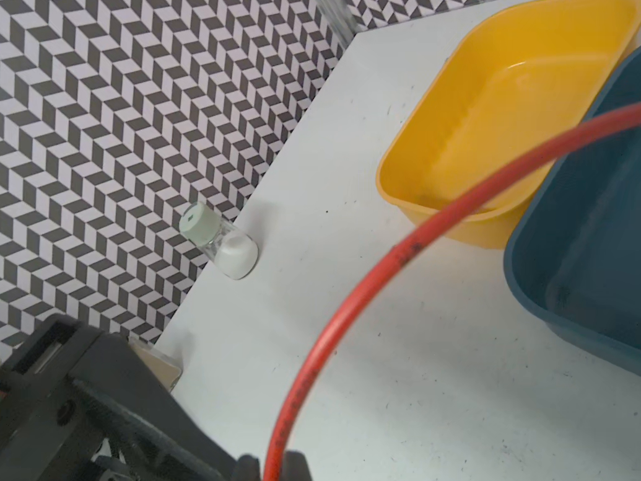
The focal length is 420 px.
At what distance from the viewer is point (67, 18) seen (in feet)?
1.756

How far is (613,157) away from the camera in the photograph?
1.235 ft

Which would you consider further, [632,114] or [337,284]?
[337,284]

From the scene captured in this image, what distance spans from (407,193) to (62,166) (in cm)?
48.8

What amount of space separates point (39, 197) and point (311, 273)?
41.1 cm

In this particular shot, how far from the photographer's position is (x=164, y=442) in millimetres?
131

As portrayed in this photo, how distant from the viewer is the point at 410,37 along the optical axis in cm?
73.3

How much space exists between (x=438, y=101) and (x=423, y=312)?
0.233 m

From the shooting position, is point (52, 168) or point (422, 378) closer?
point (422, 378)

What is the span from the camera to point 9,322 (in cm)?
55.8

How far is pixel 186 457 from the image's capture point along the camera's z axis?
0.131 metres

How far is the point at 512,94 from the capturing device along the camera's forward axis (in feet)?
1.742

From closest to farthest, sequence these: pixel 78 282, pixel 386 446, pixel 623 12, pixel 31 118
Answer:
pixel 386 446, pixel 623 12, pixel 31 118, pixel 78 282

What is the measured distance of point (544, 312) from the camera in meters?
0.320

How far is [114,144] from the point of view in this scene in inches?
23.97

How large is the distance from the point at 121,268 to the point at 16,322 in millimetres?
171

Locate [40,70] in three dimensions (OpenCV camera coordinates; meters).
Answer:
(-0.392, -0.223, 0.524)

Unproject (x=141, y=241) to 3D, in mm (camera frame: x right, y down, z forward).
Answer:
(-305, 3, 668)

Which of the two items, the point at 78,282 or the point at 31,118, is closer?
the point at 31,118

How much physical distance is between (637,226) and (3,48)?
27.98 inches

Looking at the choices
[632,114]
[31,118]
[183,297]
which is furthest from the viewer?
[183,297]

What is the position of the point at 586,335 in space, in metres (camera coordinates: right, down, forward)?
(0.170, 0.058, 0.302)

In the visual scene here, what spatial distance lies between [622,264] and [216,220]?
17.52 inches
